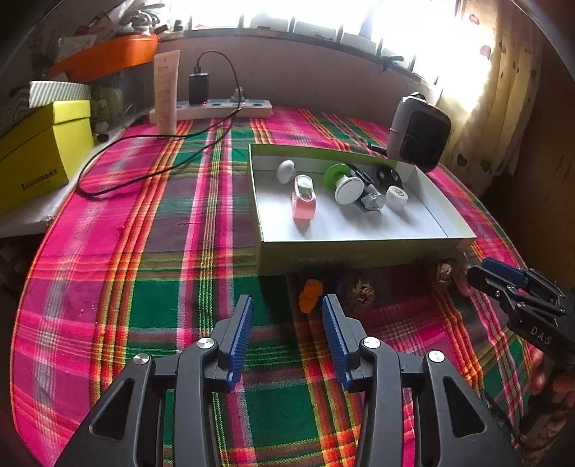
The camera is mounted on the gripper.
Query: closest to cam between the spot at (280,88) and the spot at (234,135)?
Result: the spot at (234,135)
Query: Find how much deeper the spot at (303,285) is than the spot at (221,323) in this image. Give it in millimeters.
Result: 66 mm
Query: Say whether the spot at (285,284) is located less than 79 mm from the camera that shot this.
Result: no
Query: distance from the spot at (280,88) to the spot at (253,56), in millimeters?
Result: 123 mm
